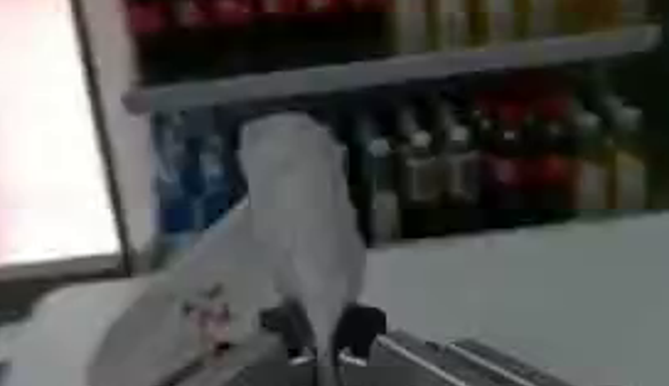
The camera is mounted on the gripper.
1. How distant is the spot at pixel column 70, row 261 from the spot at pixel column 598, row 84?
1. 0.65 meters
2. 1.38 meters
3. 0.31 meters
2. 1.38 meters
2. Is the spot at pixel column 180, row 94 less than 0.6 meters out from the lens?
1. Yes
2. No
2. No
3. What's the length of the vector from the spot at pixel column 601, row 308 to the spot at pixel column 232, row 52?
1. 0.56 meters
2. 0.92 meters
2. 0.92 meters
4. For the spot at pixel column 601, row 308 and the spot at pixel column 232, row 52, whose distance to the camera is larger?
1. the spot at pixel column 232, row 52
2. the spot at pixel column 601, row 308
1. the spot at pixel column 232, row 52
